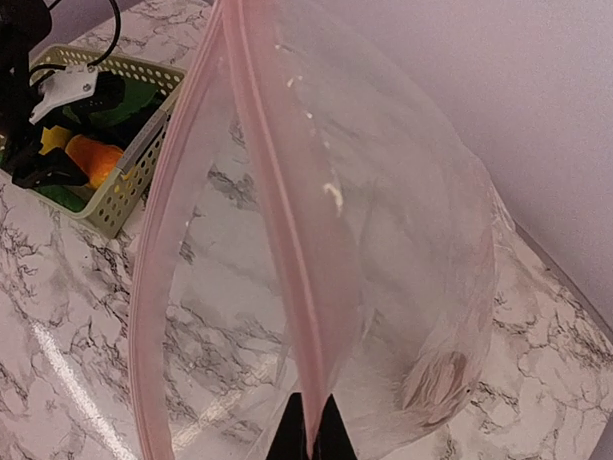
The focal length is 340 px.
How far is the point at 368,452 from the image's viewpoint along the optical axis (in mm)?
288

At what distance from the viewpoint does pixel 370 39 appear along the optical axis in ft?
1.375

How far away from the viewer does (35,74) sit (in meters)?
0.372

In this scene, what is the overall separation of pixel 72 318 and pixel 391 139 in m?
0.434

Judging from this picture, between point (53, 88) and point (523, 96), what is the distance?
486 mm

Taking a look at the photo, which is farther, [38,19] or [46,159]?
[46,159]

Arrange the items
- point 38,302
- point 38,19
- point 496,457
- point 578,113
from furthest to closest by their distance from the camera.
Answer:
point 38,302, point 496,457, point 578,113, point 38,19

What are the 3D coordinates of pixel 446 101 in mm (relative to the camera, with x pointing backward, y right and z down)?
(-397, 180, -164)

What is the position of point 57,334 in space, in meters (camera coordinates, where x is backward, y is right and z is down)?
(-0.303, -0.277, 0.117)

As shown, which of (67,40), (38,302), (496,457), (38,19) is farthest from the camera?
(67,40)

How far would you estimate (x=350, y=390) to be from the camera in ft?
1.026

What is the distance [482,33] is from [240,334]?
1.337 feet

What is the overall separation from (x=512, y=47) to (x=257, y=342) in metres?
0.404

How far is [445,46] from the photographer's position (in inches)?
13.57

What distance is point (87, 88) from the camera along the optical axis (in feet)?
0.826

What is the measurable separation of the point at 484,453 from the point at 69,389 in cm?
45.8

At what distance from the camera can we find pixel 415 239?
373 mm

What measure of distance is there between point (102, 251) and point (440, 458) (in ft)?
1.431

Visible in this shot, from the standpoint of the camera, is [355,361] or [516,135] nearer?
[355,361]

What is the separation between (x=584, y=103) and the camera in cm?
25.6

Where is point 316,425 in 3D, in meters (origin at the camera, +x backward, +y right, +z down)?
(-0.074, 0.003, 0.047)

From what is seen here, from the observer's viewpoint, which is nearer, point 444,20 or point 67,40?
point 444,20

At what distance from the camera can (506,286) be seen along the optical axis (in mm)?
372
